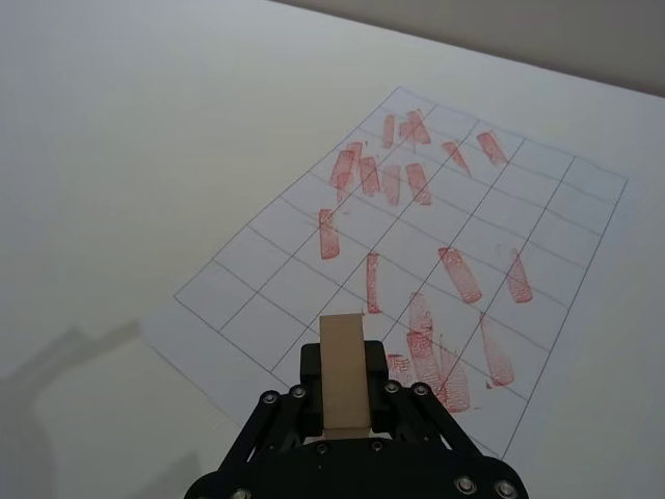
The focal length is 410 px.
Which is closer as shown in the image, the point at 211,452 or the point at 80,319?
the point at 211,452

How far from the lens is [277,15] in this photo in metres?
0.441

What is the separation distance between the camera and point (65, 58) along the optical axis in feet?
1.309

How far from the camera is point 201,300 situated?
0.806ft

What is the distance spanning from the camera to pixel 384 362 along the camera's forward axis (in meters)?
0.157

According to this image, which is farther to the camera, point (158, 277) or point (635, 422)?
point (158, 277)

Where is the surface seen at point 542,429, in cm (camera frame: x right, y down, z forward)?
(10.5, 8.8, 19.9)

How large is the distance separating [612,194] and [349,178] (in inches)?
7.21

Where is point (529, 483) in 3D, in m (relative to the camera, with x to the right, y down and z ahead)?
(0.091, 0.107, 0.186)

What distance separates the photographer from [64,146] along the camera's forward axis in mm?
328

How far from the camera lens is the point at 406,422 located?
5.31 inches

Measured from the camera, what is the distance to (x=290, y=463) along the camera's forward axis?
0.111 metres

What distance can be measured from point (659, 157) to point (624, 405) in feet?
0.653

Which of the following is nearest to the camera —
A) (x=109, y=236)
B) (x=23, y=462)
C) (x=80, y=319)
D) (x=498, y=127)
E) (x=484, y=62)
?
(x=23, y=462)

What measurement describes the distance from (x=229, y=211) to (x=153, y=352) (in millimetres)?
106

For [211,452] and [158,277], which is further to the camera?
[158,277]

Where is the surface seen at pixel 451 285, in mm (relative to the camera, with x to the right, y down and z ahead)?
(73, 21, 246)

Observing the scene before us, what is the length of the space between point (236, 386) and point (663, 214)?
0.293m

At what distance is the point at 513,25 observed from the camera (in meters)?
0.363

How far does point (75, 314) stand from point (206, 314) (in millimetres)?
79

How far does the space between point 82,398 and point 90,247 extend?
10.2 centimetres

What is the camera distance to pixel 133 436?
0.203 m

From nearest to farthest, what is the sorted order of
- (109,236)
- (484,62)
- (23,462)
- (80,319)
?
1. (23,462)
2. (80,319)
3. (109,236)
4. (484,62)
